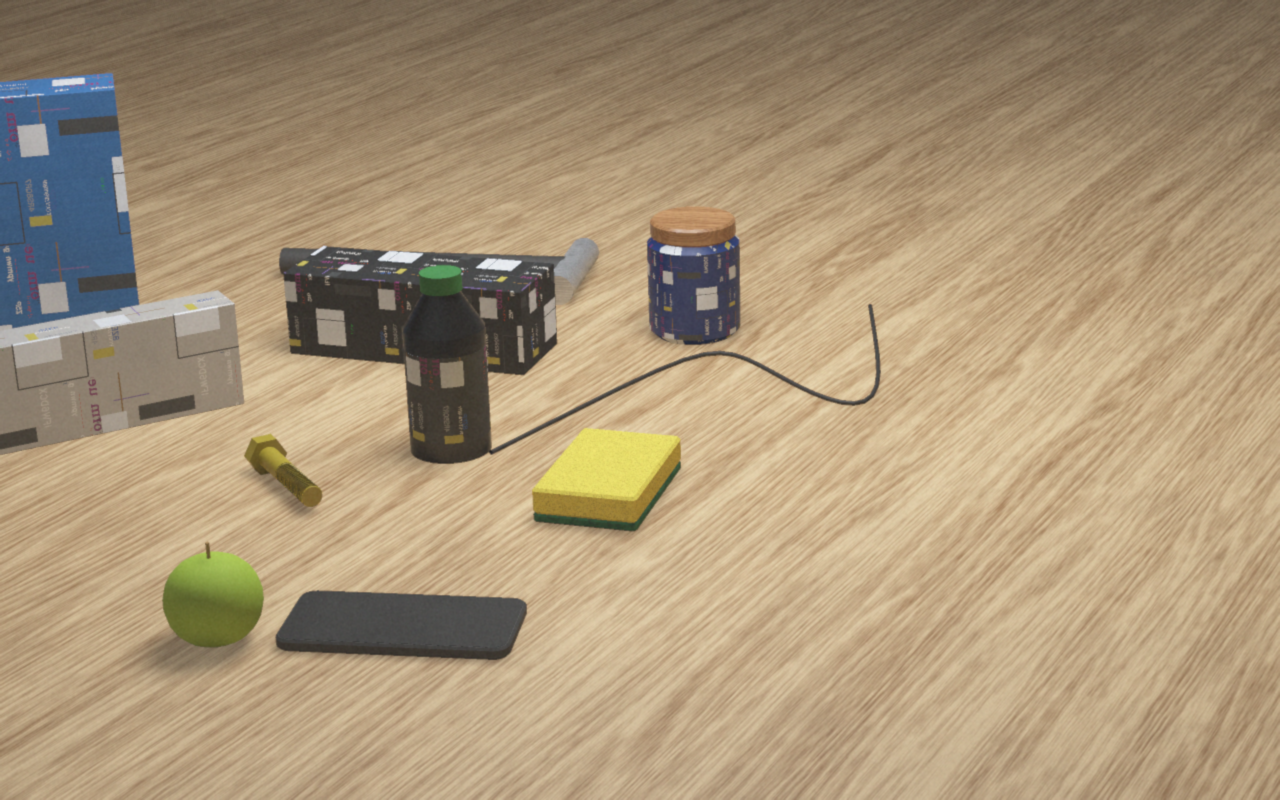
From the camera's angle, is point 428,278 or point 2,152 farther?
point 2,152

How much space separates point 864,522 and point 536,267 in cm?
42.9

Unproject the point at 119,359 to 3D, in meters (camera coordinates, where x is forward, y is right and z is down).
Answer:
(1.676, -0.388, -0.030)

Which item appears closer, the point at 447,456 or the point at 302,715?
the point at 302,715

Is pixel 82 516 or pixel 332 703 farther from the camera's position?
pixel 82 516

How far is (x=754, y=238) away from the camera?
2.100m

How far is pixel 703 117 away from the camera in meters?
2.531

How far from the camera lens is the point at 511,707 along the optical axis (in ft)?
4.199

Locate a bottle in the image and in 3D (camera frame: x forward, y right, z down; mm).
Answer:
(446, 372), at (1590, -137, -19)

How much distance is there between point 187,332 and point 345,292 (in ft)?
0.505

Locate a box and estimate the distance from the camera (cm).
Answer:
(385, 289), 179.0 cm

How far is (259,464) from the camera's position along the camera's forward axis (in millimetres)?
1602

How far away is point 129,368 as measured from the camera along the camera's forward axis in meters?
1.683

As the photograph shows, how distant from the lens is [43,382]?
165.3 cm

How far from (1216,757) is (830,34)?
6.025ft

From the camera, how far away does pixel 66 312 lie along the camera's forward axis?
1868 millimetres

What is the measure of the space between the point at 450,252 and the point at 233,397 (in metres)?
0.404

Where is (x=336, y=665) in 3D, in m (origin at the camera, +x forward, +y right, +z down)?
(1.333, -0.180, 0.157)

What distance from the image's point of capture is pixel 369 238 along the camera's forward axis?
213.5 cm
